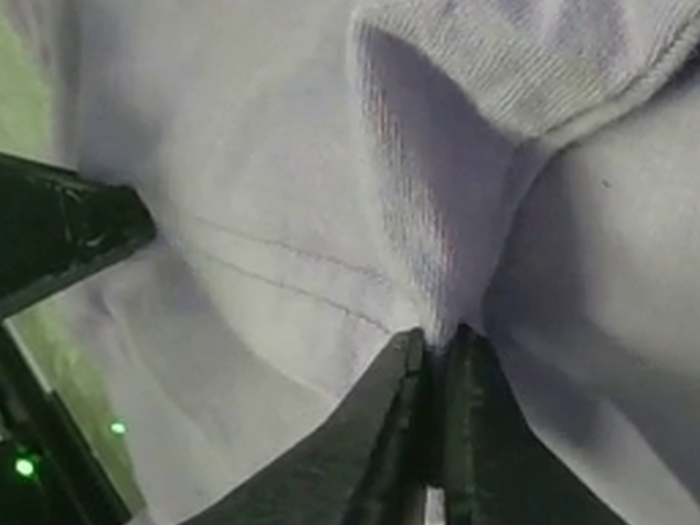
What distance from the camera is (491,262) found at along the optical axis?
15.6cm

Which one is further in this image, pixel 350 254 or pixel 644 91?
pixel 350 254

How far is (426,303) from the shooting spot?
0.157 meters

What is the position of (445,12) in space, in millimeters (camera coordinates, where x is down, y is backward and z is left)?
(-31, -131, -12)

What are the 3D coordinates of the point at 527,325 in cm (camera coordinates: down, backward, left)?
(0.9, -15.8, -2.6)

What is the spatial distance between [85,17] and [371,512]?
0.205 m

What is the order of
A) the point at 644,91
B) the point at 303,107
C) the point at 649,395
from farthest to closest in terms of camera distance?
the point at 303,107 > the point at 649,395 > the point at 644,91

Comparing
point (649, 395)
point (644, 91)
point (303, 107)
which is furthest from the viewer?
point (303, 107)

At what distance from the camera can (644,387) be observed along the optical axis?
0.456ft

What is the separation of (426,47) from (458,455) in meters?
0.059

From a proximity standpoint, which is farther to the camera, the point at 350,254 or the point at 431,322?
the point at 350,254

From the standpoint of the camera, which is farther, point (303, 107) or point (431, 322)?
point (303, 107)

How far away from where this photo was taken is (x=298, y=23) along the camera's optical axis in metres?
0.184

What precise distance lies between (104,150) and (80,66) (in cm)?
2.3

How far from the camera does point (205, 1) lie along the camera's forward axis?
20.9 cm

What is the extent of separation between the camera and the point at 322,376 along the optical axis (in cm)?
22.2

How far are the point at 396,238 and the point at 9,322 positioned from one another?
38.5 cm

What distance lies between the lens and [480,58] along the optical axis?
5.17 inches

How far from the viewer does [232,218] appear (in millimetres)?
227

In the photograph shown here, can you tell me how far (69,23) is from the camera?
10.80 inches

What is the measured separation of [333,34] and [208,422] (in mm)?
159

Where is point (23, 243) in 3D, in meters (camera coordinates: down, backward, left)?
(-0.004, -0.241, 0.070)
